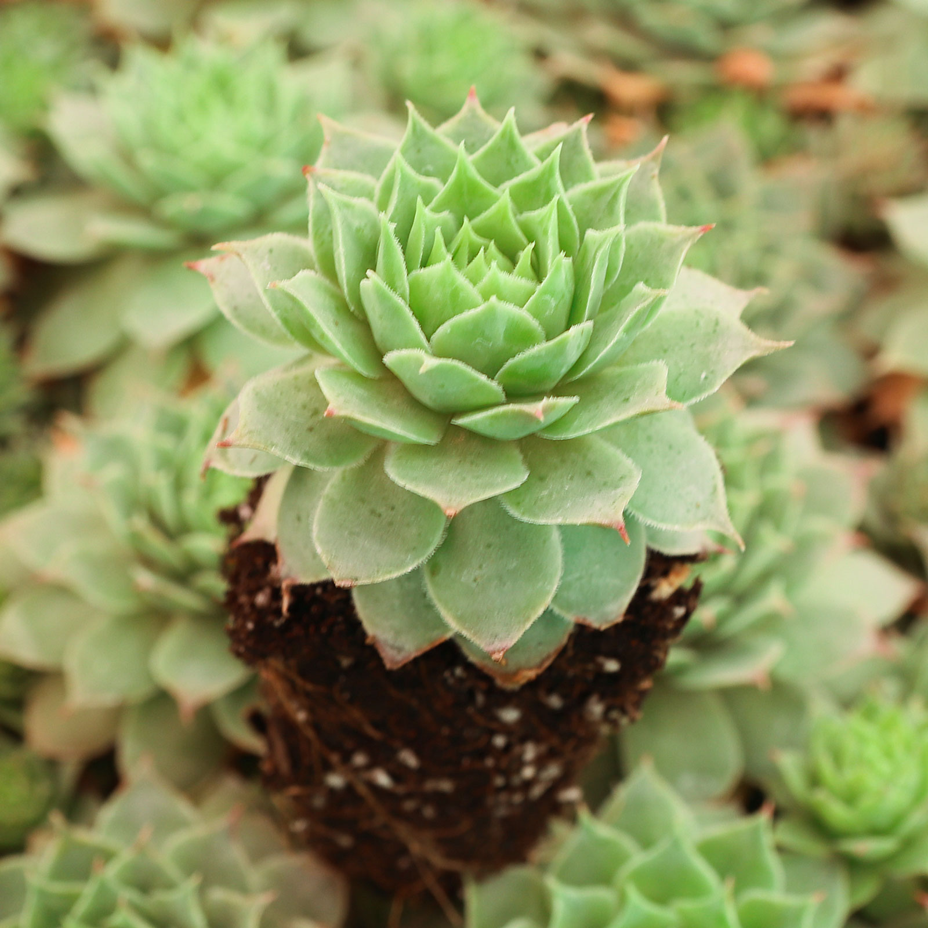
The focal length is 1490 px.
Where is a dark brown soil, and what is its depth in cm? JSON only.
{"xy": [431, 728], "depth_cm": 22.5}
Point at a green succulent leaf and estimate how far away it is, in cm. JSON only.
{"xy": [494, 575], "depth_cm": 19.8}
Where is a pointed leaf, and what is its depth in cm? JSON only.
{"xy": [698, 349], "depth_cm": 20.1}
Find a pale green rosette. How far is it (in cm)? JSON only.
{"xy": [477, 383], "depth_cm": 19.0}
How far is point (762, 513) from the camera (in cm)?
29.9
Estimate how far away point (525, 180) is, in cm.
20.1
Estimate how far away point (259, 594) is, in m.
0.217
